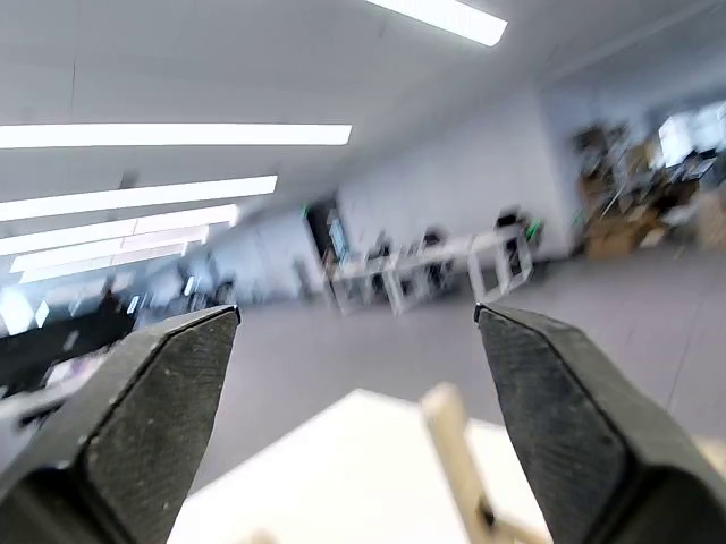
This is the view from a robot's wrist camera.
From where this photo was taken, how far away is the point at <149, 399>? The camera's distance to the point at <149, 399> comes out to 0.062 m.
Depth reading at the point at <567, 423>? In this image, the depth of the point at <567, 423> is roughly 0.061 m.
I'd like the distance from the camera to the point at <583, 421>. The camera is separated from the point at <583, 421> by 0.057 m.
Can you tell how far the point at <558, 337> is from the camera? The image puts the point at <558, 337> at a depth of 0.068 m.
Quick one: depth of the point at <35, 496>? The distance from the camera to the point at <35, 496> is 0.046 m.
